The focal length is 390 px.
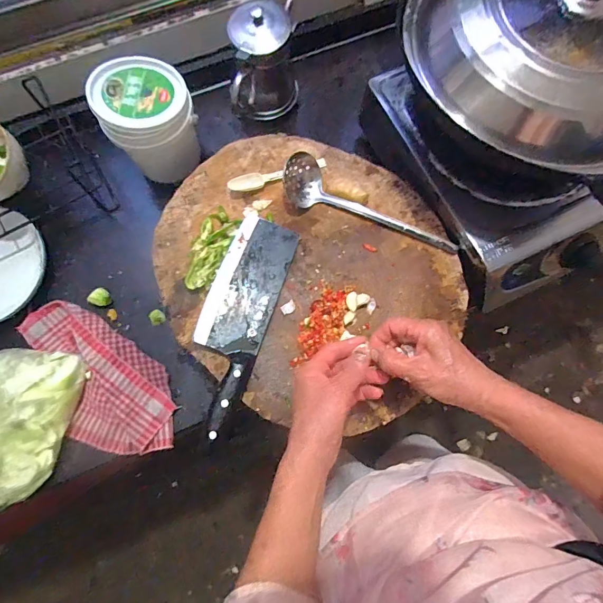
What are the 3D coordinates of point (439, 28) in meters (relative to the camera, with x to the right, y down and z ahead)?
(0.156, -0.309, 0.447)

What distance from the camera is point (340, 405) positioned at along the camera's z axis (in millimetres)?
373

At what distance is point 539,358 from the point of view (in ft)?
4.209

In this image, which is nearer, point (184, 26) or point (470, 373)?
point (470, 373)

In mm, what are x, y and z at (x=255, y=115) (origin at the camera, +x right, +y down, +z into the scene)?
(-74, -303, 644)

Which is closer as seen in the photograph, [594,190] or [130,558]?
[594,190]

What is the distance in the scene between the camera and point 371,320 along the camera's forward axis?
0.504 meters

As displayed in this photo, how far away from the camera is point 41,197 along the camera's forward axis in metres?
0.593

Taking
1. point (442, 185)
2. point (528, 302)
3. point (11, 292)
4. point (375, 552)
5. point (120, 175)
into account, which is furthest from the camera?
point (528, 302)

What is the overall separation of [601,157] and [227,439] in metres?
1.243

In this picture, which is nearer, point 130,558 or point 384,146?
point 384,146

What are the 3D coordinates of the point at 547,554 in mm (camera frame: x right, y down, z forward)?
(182, 187, 292)

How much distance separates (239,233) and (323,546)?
1.213ft

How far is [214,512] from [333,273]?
3.460 feet

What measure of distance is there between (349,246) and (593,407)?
47.05 inches

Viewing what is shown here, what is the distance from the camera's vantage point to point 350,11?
65.7 cm

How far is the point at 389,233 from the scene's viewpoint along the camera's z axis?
53.9 centimetres

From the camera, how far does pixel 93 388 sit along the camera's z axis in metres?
0.542

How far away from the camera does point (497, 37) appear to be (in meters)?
0.392

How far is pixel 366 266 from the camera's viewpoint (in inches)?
20.80

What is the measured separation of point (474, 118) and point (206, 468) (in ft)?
4.040

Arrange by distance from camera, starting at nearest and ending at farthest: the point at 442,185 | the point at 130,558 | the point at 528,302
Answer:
1. the point at 442,185
2. the point at 130,558
3. the point at 528,302

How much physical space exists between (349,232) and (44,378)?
44.5 centimetres
